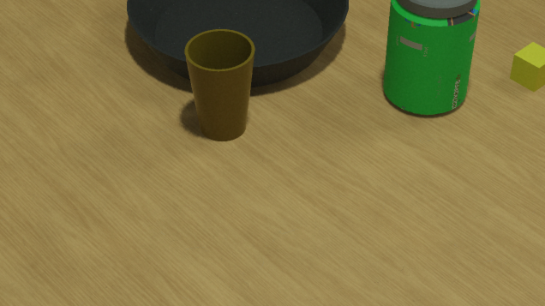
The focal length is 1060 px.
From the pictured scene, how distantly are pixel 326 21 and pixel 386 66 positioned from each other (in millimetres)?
130

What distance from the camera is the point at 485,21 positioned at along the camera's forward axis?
1198 mm

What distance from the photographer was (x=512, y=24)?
46.97 inches

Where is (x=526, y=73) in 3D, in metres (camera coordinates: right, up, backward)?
(0.262, 0.082, -1.099)

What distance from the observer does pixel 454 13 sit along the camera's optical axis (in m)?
0.99

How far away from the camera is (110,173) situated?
1.01 metres

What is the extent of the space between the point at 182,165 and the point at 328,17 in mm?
269

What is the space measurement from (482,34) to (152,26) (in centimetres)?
36.5

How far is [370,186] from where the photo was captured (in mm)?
1001

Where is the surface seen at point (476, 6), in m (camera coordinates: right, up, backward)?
(0.193, 0.139, -1.015)

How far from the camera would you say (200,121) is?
1.04 meters

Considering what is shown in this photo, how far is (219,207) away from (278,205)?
5.4 centimetres

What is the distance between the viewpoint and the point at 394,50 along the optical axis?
3.422 ft

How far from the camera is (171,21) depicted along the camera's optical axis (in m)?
1.19
